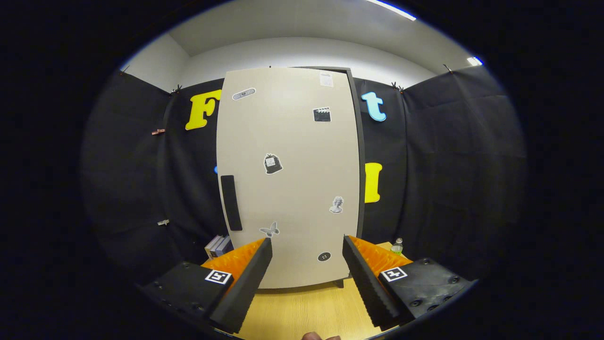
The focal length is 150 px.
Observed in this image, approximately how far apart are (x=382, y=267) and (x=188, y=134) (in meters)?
1.123

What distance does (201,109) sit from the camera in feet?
2.468

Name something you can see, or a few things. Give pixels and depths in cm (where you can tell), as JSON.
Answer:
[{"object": "small clear bottle", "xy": [397, 246]}, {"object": "tall beige shoe cabinet", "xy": [288, 177], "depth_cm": 34.0}]

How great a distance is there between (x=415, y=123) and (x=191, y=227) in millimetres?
1848

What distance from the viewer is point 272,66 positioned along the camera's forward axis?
0.819 metres

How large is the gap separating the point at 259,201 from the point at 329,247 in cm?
24.1

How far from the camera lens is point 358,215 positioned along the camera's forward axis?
0.391m

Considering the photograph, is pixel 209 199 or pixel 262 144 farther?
pixel 209 199

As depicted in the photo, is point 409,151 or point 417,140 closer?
point 417,140

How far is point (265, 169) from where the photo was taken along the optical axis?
326 millimetres

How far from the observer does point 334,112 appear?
1.160 feet

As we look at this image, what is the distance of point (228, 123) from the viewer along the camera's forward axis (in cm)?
29.3

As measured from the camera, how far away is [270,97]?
31.0 cm

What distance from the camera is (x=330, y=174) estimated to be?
14.33 inches

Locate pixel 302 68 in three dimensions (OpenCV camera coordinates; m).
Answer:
(-0.009, -0.331, 0.320)

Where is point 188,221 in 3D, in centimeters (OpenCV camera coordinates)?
(-80.4, 35.6, 78.6)

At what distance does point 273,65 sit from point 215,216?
125.3 centimetres
